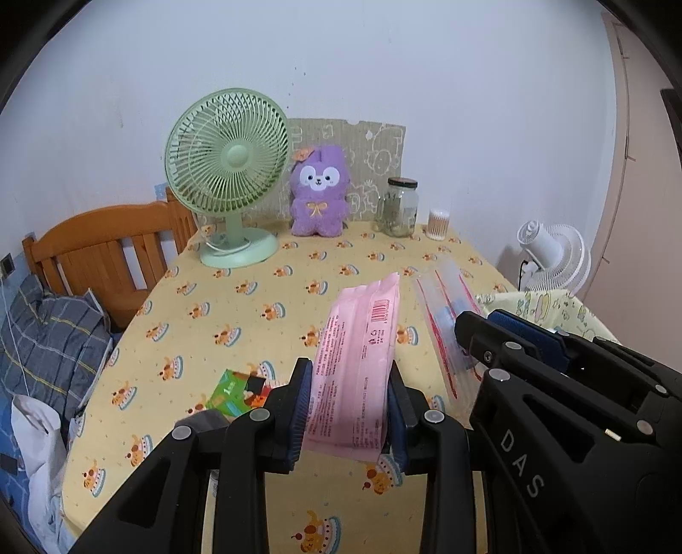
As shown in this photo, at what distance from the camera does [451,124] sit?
560 mm

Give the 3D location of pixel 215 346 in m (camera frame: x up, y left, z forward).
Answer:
(-0.061, 0.162, 0.300)

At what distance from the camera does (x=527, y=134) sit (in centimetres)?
57.1

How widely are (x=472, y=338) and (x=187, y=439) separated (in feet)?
0.392

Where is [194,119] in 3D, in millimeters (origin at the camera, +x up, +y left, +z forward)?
(253, 212, 264)

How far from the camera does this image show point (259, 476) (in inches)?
2.17

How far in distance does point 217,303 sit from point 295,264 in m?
0.167

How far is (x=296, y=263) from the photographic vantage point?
0.483 metres

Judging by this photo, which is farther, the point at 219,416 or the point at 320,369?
the point at 219,416

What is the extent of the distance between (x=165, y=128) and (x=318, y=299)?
61.7 centimetres

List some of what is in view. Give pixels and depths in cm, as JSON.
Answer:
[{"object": "green tissue pack", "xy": [232, 392], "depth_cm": 22.1}, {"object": "yellow table", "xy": [256, 315], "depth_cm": 35.4}, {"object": "soft pink plastic pack", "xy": [356, 367], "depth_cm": 10.6}, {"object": "basket", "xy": [554, 309], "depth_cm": 27.5}]

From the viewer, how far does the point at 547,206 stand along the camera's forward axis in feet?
2.385

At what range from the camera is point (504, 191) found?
0.688 metres

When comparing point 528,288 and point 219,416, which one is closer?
point 219,416

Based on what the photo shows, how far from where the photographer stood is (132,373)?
24.1 cm

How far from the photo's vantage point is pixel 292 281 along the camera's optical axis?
0.430 metres

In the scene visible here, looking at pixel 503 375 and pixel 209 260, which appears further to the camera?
pixel 209 260

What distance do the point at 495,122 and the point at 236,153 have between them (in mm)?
722
